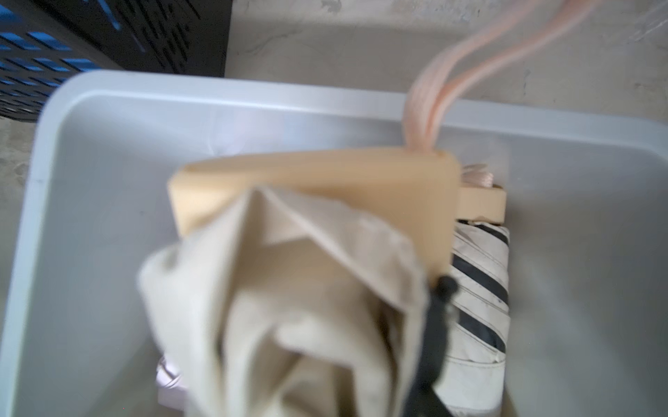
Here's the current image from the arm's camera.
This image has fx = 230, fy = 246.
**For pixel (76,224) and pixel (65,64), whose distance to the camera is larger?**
Pixel (65,64)

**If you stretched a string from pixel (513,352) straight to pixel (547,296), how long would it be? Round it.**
2 in

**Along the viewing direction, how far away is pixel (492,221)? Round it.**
6 in

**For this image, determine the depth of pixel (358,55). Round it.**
10 in

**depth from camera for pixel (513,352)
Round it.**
6 in

